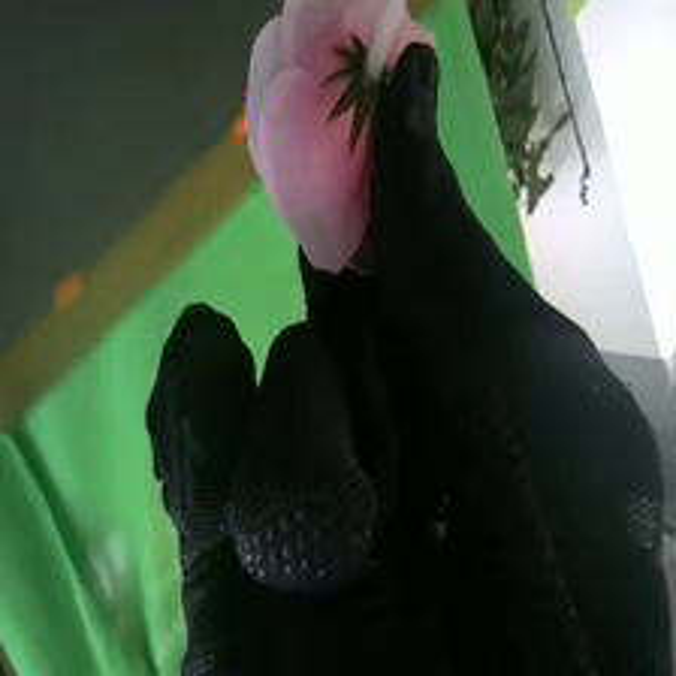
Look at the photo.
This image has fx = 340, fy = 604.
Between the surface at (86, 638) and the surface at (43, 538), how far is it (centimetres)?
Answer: 22.8cm
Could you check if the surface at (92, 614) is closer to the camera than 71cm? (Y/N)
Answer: N
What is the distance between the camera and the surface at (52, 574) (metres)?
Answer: 1.097m
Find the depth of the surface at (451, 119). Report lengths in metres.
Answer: 1.180m
